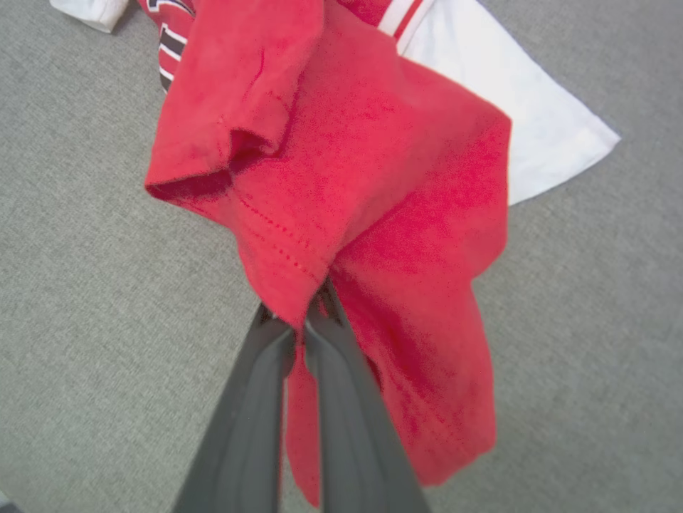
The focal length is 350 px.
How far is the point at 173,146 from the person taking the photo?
108mm

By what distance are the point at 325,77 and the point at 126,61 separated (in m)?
0.12

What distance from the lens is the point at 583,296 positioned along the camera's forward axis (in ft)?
0.55

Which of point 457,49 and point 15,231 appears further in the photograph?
point 457,49

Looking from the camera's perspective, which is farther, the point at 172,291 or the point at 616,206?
the point at 616,206

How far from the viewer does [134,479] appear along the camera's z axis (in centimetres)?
14.0

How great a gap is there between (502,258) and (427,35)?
0.12 metres

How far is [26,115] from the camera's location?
15.2cm

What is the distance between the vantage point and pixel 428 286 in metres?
0.14

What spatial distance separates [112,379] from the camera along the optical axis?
14.3 cm

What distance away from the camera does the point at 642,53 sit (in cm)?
20.8

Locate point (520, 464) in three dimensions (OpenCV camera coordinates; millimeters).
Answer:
(74, 87, 152)

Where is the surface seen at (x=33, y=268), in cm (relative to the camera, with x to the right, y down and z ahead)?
(-14.5, 0.6, 14.5)

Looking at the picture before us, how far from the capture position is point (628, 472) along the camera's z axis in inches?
6.21

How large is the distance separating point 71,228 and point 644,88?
1.007 ft

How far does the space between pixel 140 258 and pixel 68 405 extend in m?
0.07

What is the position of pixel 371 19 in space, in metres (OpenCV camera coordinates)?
(0.014, -0.111, 0.163)

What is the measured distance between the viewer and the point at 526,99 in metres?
0.18

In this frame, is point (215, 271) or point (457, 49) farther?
point (457, 49)

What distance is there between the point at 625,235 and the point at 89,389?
259mm

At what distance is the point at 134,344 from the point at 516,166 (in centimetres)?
19.5
